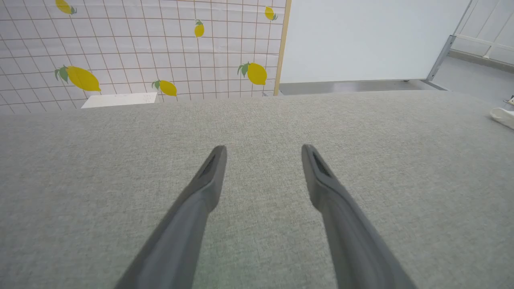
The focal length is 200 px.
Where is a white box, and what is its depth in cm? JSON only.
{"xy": [118, 99], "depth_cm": 67.3}
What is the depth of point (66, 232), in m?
0.114
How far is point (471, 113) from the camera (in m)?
0.309
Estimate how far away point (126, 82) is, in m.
0.682
